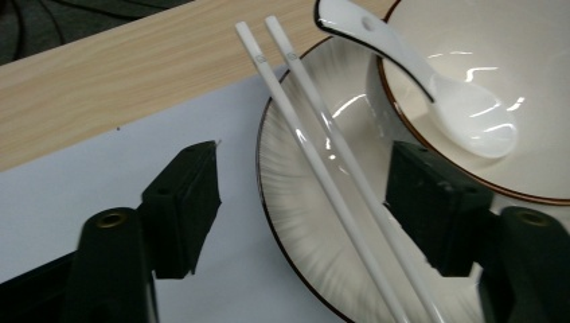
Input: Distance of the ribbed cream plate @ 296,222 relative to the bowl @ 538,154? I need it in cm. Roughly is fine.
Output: 13 cm
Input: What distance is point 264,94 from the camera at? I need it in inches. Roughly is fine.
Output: 8 in
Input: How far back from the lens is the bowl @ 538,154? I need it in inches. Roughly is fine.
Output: 6 in
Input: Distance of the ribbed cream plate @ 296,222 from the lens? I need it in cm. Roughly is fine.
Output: 15 cm
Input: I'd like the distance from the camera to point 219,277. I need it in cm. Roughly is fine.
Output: 16 cm
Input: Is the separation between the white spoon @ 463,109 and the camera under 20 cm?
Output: yes
